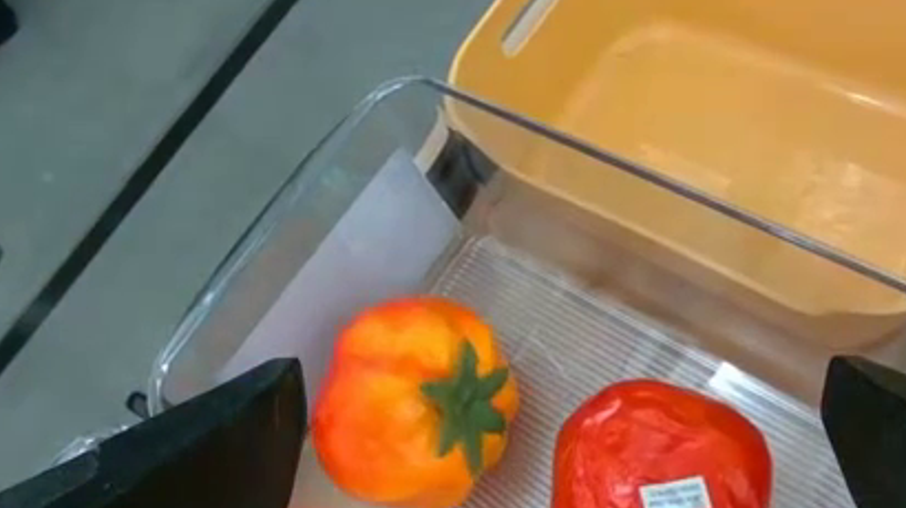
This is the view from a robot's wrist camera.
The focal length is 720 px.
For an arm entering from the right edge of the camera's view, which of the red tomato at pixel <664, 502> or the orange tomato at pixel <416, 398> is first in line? The red tomato
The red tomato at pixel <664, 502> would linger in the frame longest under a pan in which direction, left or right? Right
